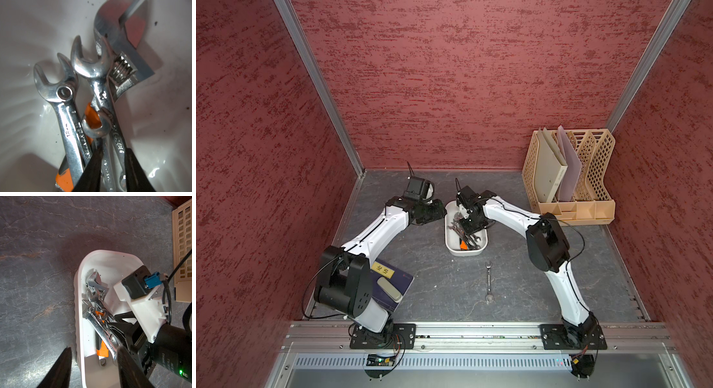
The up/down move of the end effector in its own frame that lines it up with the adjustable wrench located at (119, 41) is 9 cm up.
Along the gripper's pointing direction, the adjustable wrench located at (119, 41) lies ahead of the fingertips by 2 cm.
